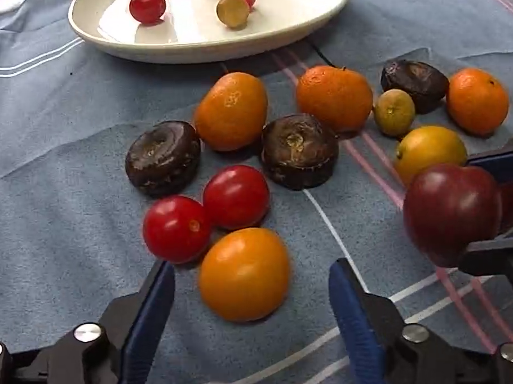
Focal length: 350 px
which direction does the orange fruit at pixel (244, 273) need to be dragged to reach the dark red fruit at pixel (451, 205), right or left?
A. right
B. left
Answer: A
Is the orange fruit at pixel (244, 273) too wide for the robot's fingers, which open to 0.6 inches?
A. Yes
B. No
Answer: A
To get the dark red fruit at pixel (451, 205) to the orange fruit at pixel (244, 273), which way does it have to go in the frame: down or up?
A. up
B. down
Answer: B
